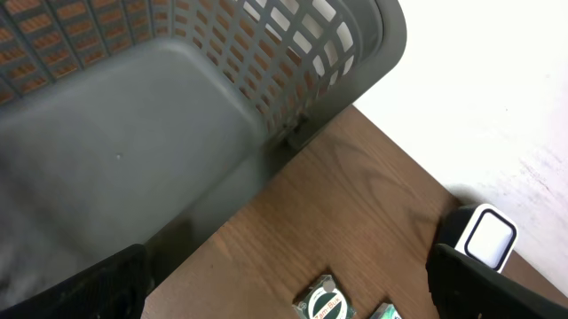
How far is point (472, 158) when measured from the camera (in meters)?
0.481

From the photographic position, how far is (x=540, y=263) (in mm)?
548

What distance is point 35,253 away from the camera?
293 mm

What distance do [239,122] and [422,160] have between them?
0.359 m

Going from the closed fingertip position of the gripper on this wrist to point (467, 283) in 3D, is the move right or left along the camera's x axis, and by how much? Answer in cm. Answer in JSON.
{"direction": "right", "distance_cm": 4.7}

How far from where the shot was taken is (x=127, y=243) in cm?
32.5

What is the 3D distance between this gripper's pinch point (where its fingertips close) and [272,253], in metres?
0.329

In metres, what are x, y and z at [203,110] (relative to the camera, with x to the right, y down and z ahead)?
(-0.115, -0.070, 0.403)

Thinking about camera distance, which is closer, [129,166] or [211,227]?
[211,227]

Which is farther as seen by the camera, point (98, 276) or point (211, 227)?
point (211, 227)

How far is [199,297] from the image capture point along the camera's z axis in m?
0.360

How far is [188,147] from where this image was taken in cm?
38.1

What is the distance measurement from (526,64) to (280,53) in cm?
29.7

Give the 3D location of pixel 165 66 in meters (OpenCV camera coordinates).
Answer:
(-0.168, -0.130, 0.400)

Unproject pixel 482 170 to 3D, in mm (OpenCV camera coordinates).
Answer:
(333, 18, 486)

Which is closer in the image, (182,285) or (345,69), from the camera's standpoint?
(345,69)

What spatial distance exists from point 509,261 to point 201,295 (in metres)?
0.572

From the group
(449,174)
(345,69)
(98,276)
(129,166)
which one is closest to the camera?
(98,276)

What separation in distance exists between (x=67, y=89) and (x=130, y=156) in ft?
0.343

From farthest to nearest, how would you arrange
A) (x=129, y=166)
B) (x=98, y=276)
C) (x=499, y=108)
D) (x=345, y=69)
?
(x=499, y=108), (x=129, y=166), (x=345, y=69), (x=98, y=276)

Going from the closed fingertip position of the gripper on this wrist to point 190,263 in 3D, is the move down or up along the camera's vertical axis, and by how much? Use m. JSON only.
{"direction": "down", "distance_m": 0.100}

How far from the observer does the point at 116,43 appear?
355 mm

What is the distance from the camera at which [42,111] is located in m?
0.323

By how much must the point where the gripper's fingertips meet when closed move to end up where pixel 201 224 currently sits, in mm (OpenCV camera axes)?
(-38, -4, 39)

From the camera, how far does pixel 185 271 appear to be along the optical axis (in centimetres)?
36.5

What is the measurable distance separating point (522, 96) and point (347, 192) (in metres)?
0.271

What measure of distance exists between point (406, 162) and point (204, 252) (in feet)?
1.299
